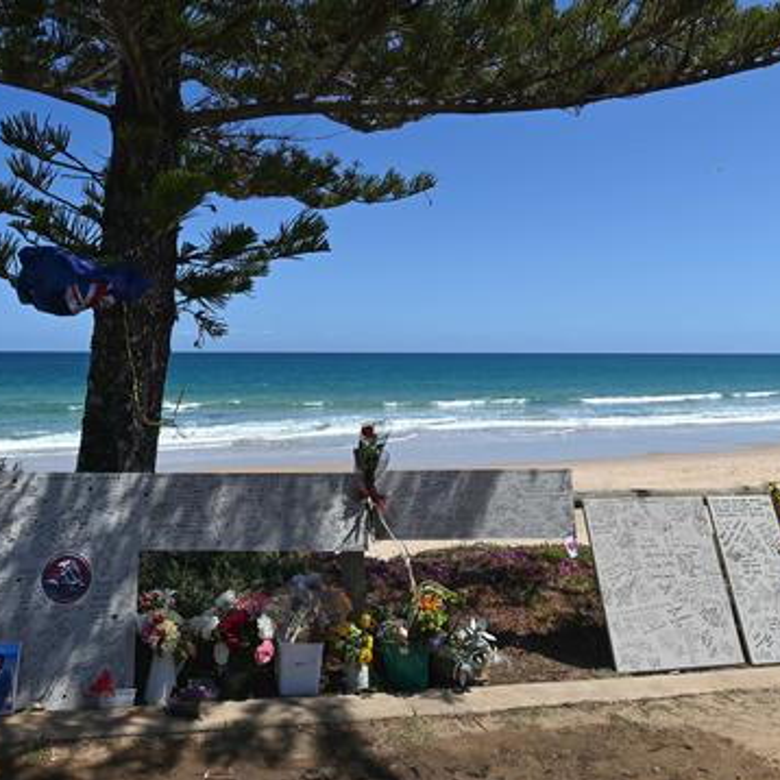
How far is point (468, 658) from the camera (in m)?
4.082
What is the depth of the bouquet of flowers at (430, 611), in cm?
415.6
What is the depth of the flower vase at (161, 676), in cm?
382.2
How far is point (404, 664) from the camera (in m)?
4.035
